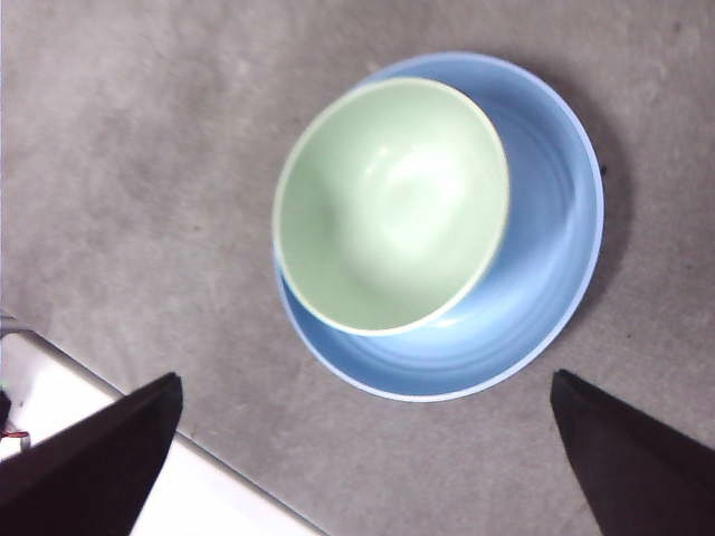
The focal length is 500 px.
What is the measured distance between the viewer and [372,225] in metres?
0.324

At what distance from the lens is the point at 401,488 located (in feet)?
0.972

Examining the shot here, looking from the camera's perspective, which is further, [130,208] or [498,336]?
[130,208]

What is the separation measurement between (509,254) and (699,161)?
0.100 m

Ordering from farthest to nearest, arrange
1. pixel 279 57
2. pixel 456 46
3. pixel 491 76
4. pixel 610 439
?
pixel 279 57
pixel 456 46
pixel 491 76
pixel 610 439

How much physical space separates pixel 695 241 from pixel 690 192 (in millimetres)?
24

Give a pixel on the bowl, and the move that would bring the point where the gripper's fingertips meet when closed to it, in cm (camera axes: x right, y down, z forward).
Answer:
(391,206), offset (1.5, -6.8, 19.6)

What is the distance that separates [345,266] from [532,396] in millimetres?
130

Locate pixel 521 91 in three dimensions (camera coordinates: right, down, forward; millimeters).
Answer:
(84, -95, 274)

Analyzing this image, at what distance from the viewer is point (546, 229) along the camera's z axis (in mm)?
274

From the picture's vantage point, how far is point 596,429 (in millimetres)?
100

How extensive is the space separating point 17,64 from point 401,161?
0.543 metres

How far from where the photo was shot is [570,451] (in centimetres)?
11.2

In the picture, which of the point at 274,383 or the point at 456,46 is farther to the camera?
the point at 274,383

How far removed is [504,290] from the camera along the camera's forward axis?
279 mm

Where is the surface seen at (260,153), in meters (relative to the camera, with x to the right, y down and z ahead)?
(-0.080, -0.086, 0.384)

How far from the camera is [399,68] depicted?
310mm

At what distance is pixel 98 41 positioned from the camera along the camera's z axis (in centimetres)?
51.4
